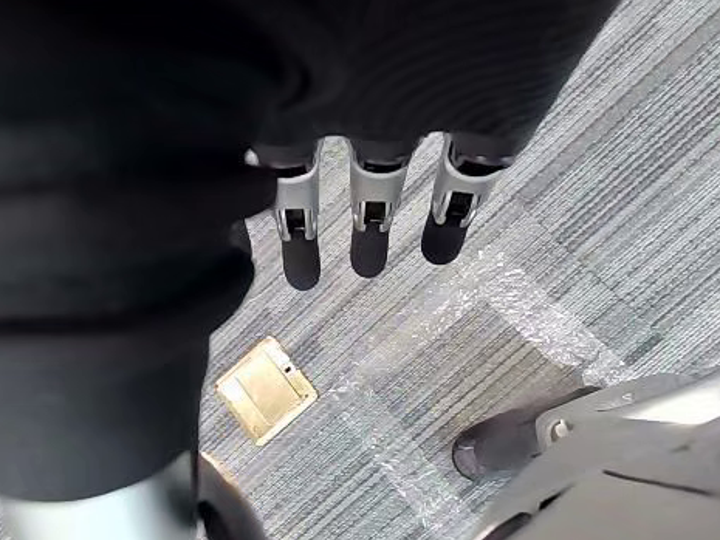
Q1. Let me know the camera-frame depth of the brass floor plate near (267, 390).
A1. 0.597m

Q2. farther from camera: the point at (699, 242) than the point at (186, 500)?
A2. yep

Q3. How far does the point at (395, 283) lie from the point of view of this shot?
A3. 0.594m

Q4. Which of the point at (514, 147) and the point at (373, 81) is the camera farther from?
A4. the point at (514, 147)

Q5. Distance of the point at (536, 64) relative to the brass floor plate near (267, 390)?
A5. 0.578m

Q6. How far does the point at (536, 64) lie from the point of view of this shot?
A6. 0.069m

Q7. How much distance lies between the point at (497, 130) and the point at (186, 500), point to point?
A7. 0.078m

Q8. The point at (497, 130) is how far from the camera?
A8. 0.086m

